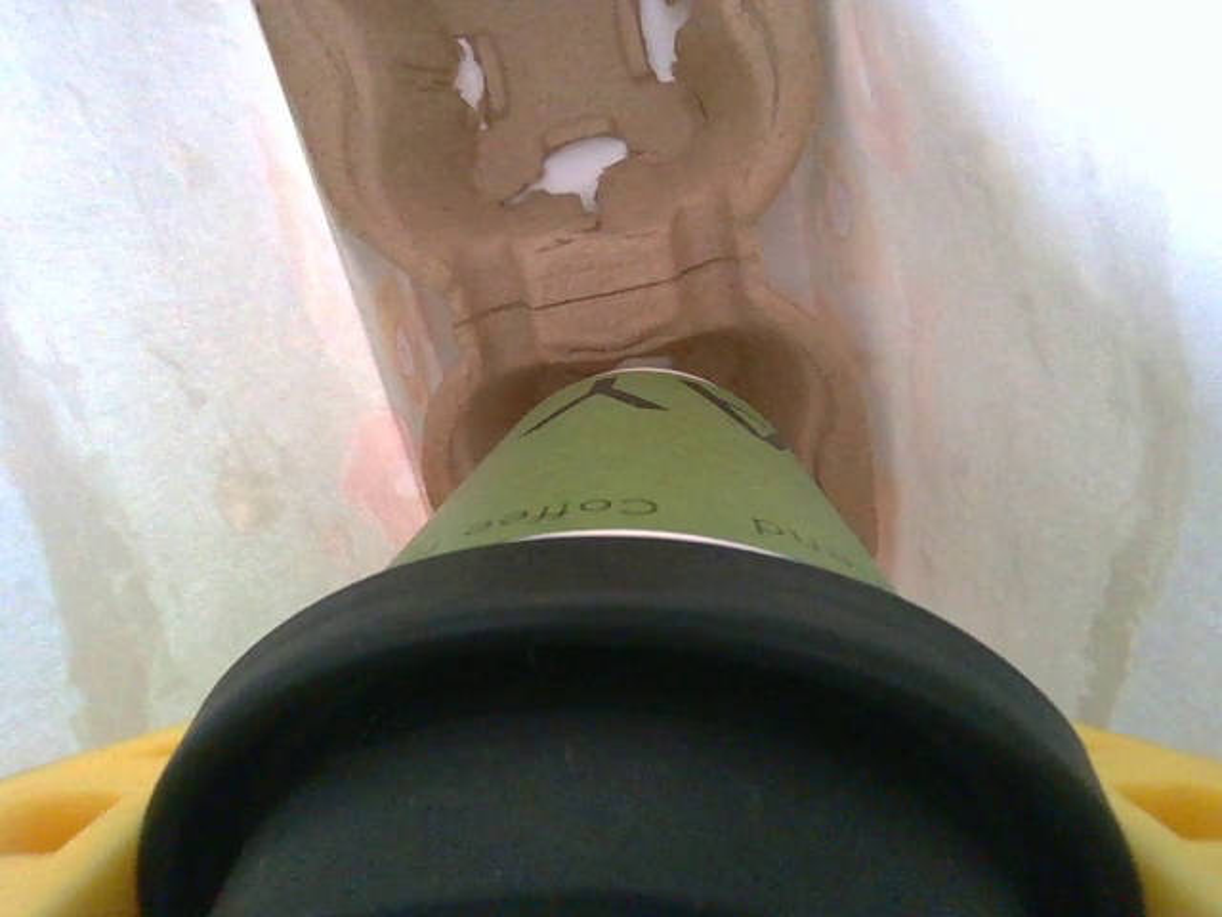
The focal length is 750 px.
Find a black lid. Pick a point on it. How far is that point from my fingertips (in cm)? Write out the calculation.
Where the fingertips would meet: pixel (614, 744), depth: about 9.3 cm
Black lid: pixel (566, 725), depth: about 5.8 cm
Forward = object depth - fingertip depth = 5.8 - 9.3 = -3.5 cm
Right of the fingertips: about -0.4 cm
Down from the fingertips: about -1.5 cm
Distance = sqrt(forward^2 + right^2 + down^2) = sqrt((-3.5)^2 + (-0.4)^2 + (-1.5)^2) = 3.8 cm
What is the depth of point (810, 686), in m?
0.06
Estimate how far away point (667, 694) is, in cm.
5.9
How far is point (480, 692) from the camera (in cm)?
6.0
